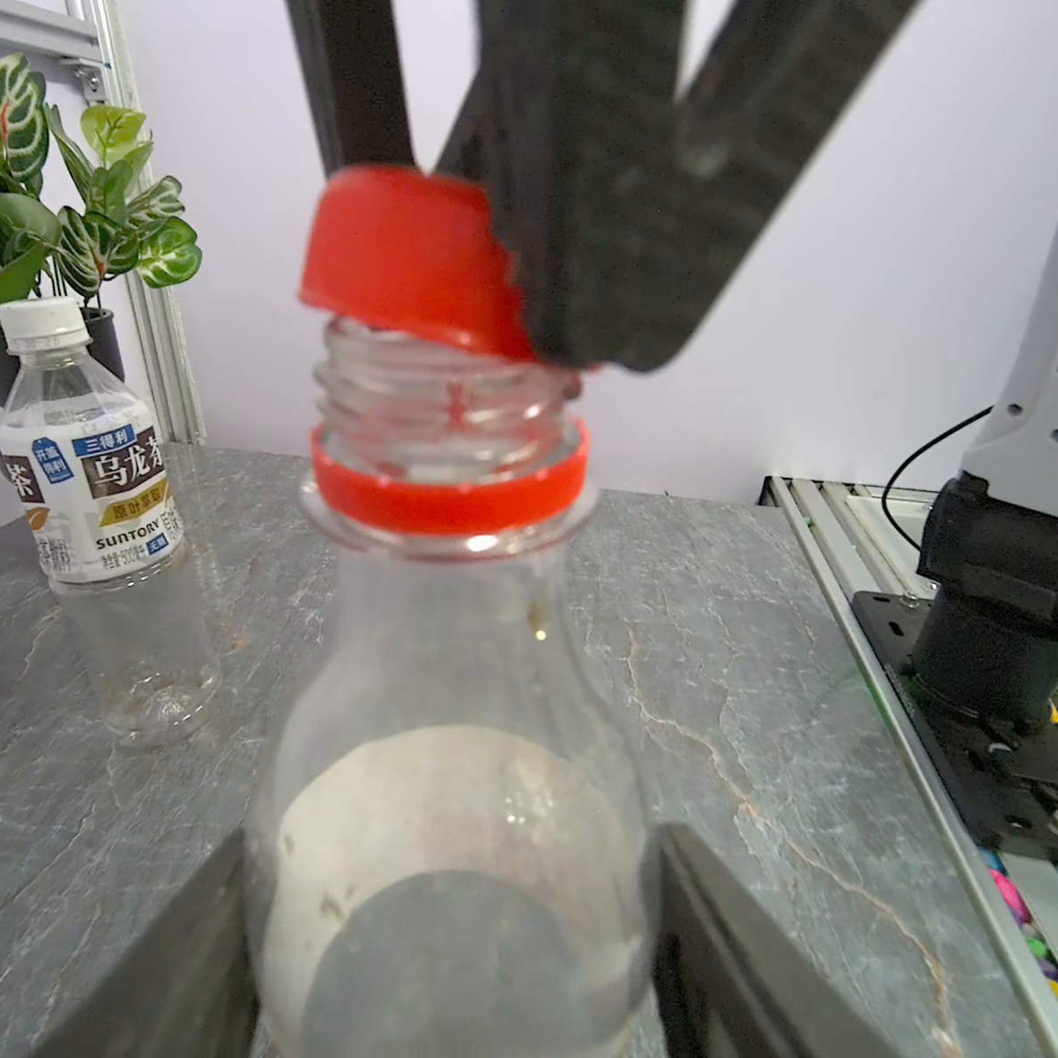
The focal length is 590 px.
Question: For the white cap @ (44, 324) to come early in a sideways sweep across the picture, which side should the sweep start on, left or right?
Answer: left

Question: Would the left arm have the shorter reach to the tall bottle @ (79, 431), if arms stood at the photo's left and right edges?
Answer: yes

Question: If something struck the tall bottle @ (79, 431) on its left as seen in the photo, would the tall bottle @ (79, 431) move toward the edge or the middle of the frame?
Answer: the middle

